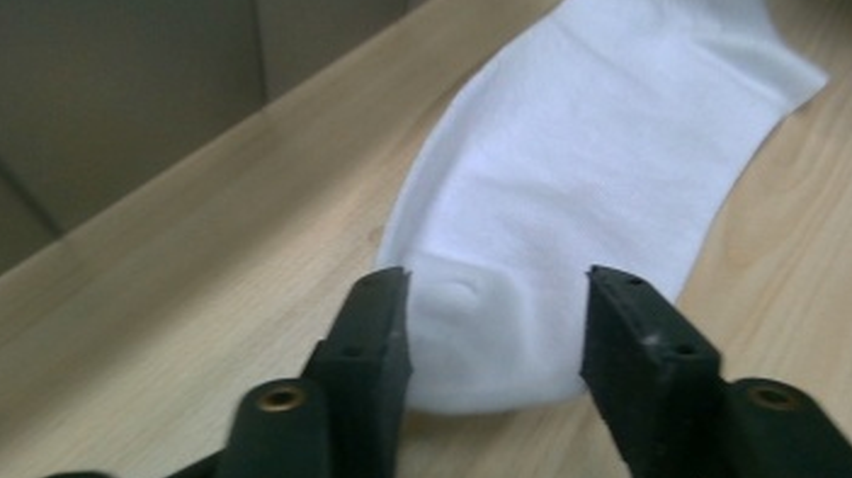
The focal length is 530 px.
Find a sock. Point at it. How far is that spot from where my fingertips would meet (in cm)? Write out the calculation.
Where the fingertips would meet: at (491, 311), depth ≈ 11.4 cm
Sock: at (588, 168), depth ≈ 15.4 cm
Ahead = object depth - fingertip depth = 15.4 - 11.4 = 4.0 cm
Right of the fingertips ≈ 3.2 cm
Down from the fingertips ≈ -3.9 cm
Total distance = √(ahead² + right² + down²) = √(4.0² + 3.2² + (-3.9)²) = 6.4 cm
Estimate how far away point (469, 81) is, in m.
0.16
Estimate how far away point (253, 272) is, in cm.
12.3
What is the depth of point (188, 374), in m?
0.11
